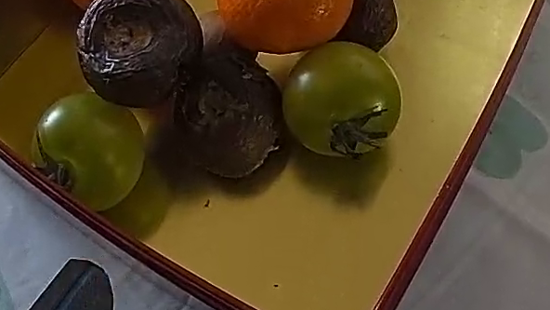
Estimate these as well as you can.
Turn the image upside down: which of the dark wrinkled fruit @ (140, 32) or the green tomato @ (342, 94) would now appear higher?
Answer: the green tomato
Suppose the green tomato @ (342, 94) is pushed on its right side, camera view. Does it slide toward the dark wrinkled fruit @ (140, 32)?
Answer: yes
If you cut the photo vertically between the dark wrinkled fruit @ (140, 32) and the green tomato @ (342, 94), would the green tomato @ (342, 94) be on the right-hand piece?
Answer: yes
